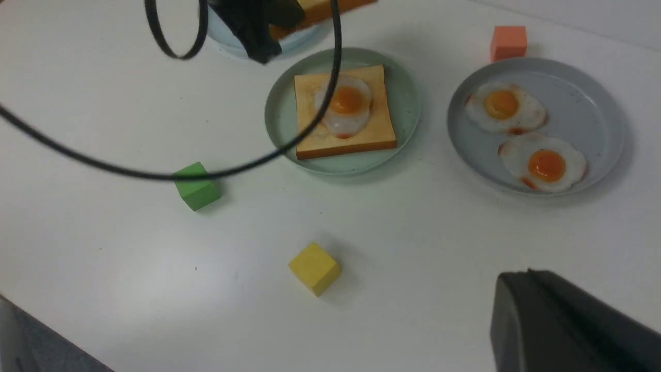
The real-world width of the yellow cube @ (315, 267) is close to 4.3 cm.
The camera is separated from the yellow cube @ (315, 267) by 45.6 cm.
